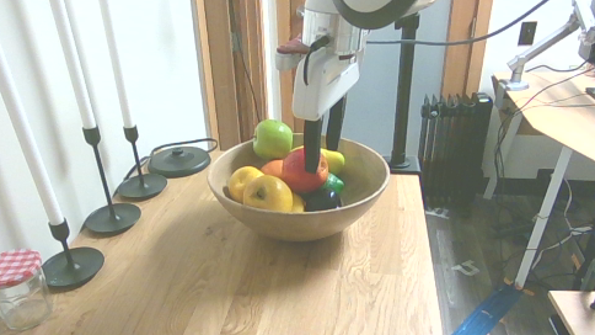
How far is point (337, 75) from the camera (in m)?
0.663
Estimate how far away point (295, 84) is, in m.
0.610
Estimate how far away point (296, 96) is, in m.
0.615
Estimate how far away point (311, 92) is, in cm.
60.4
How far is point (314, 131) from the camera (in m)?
0.670
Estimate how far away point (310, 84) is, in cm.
60.2
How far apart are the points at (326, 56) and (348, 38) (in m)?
0.037
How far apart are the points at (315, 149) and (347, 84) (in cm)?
11.1
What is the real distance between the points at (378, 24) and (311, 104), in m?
0.134
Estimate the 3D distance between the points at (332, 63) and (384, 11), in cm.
13.7
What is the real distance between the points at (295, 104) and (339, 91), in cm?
9.9
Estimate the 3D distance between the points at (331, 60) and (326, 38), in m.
0.030
